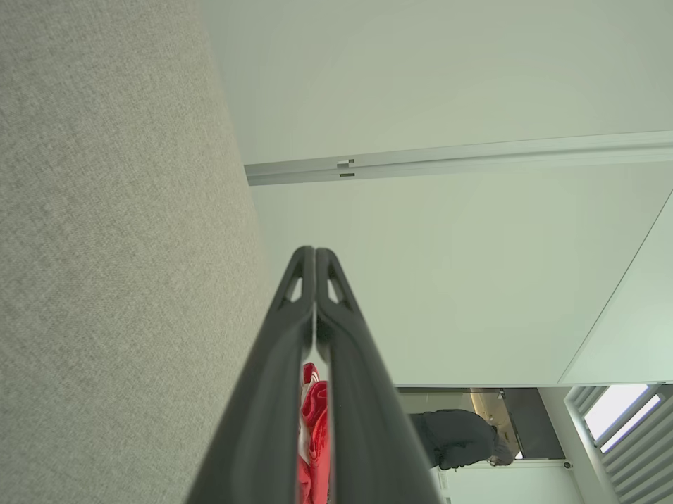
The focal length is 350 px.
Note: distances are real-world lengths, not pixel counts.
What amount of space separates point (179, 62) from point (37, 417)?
0.237 meters

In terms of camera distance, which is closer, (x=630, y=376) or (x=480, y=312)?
(x=480, y=312)

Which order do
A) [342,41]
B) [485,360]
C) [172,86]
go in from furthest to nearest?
[485,360] → [342,41] → [172,86]

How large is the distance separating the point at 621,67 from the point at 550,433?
3291mm

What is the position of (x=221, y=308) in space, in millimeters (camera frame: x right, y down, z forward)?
(-102, 51, 300)

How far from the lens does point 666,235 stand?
2.885 ft

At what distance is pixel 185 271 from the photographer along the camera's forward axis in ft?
0.795

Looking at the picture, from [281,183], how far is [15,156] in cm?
66.9

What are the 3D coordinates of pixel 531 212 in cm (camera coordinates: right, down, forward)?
(45.4, -9.2, 84.2)

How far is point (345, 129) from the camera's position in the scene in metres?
0.689

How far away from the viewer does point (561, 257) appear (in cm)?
93.1

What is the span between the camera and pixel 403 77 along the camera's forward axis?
0.625 m

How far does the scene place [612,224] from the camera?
85.9 centimetres

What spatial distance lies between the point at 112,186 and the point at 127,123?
40 mm

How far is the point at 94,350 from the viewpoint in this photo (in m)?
0.158

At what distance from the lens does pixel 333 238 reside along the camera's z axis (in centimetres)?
88.8

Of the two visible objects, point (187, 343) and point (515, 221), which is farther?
point (515, 221)

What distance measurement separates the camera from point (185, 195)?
0.245 metres

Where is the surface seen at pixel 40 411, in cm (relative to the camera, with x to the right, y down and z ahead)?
(-12.3, 6.7, 13.0)

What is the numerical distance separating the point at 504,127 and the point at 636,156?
0.986ft

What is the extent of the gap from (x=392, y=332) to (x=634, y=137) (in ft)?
2.572

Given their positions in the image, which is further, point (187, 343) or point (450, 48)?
point (450, 48)

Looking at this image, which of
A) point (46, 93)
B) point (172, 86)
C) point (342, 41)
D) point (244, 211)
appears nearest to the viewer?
point (46, 93)
